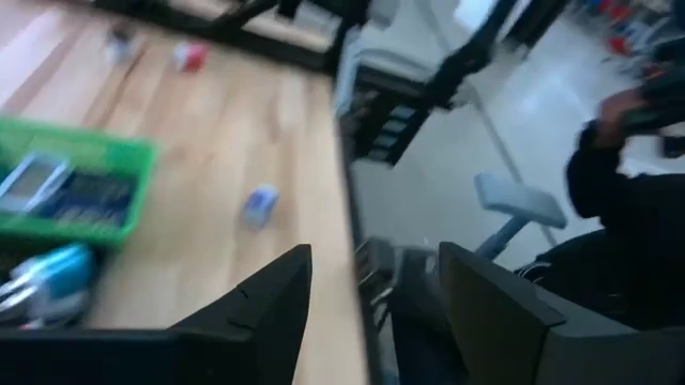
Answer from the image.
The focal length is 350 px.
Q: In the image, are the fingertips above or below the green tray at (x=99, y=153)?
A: below
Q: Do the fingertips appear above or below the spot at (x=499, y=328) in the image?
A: above
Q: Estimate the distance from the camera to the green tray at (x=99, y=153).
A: approx. 0.345 m
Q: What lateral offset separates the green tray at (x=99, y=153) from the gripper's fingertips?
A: left: 0.259 m
